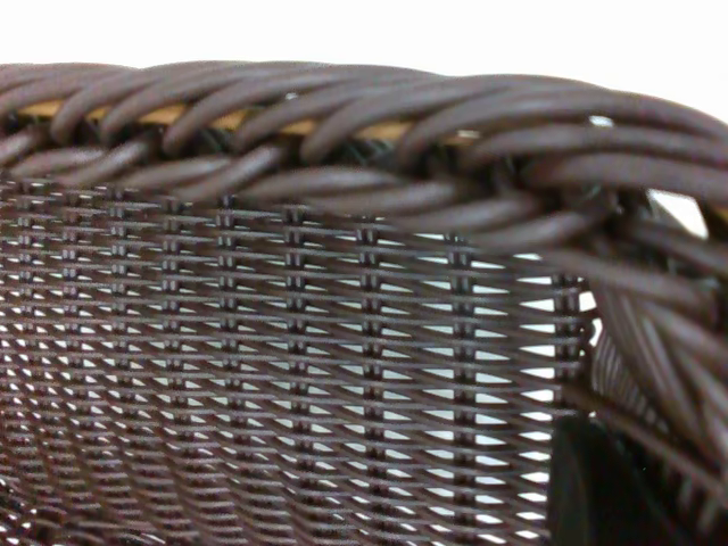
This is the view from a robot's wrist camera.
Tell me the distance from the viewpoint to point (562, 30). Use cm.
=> The distance between the lens and point (562, 30) is 25.6 cm.
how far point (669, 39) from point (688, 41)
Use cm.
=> As the crow flies, point (669, 39) to point (688, 41) is 0.6 cm.
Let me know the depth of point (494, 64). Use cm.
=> The camera depth at point (494, 64) is 26.5 cm.
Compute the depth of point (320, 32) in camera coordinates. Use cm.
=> Point (320, 32) sits 29.1 cm from the camera.
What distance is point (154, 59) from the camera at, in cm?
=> The estimated depth of point (154, 59) from the camera is 32.3 cm.
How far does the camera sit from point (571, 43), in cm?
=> Point (571, 43) is at a depth of 25.5 cm.
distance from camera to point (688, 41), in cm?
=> Along the camera's viewing axis, point (688, 41) is 24.1 cm out.
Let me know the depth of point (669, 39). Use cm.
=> The camera sees point (669, 39) at a depth of 24.3 cm.
